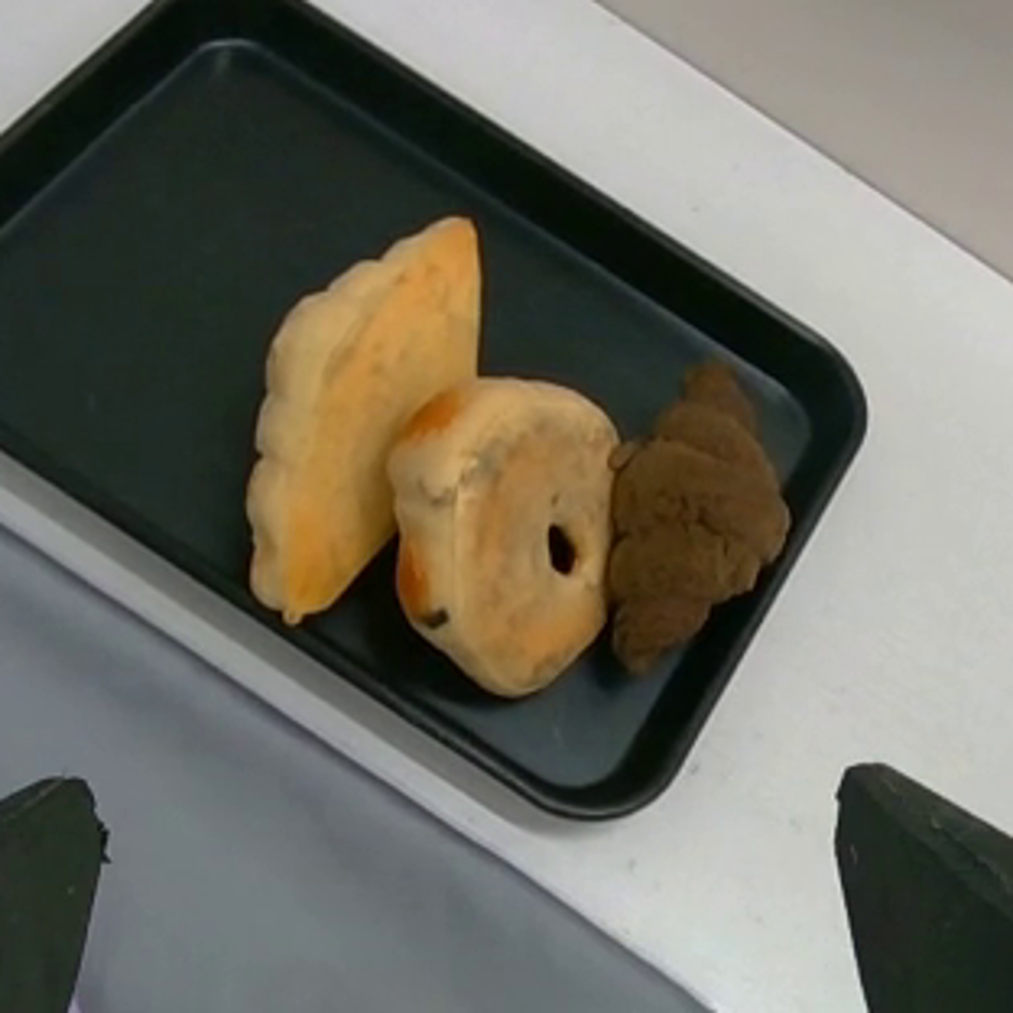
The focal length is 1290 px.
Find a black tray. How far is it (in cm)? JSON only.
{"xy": [89, 290], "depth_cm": 49.1}
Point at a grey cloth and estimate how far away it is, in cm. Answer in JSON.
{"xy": [326, 988], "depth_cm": 41.4}
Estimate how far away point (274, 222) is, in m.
0.52
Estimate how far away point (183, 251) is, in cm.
50.7
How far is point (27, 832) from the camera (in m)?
0.13
